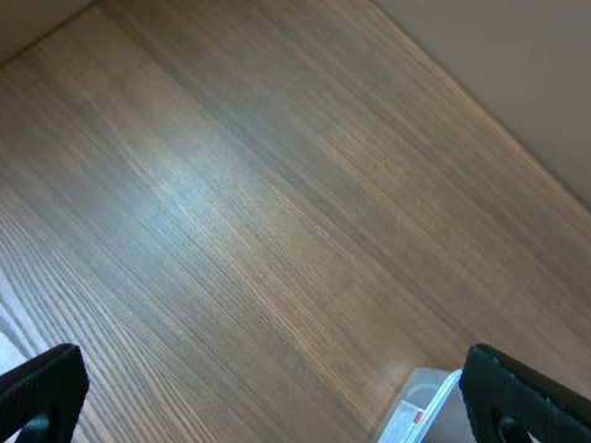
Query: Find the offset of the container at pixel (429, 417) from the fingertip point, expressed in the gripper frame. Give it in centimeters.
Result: 13.0 cm to the right, 22.7 cm down and 16.1 cm forward
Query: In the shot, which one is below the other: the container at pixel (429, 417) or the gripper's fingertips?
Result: the container at pixel (429, 417)
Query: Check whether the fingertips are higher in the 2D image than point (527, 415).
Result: yes
